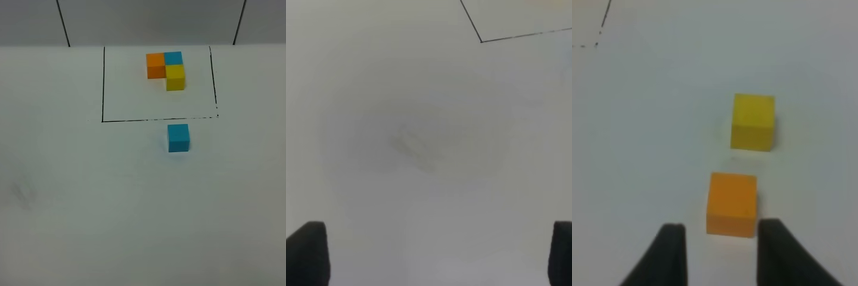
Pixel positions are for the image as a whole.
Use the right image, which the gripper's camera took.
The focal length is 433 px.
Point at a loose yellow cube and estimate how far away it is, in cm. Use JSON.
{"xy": [753, 121], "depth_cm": 41.4}
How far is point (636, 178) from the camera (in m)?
0.421
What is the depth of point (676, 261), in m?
0.094
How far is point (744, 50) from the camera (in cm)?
53.6
